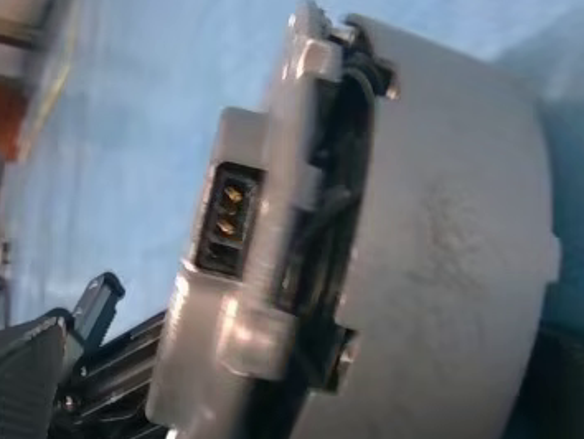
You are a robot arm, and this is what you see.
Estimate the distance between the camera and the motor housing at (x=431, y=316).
8.1 centimetres
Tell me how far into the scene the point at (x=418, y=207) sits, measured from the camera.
8.4 centimetres
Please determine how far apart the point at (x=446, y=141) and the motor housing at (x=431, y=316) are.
2.4 centimetres
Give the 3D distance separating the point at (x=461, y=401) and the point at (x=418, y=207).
2.5 centimetres
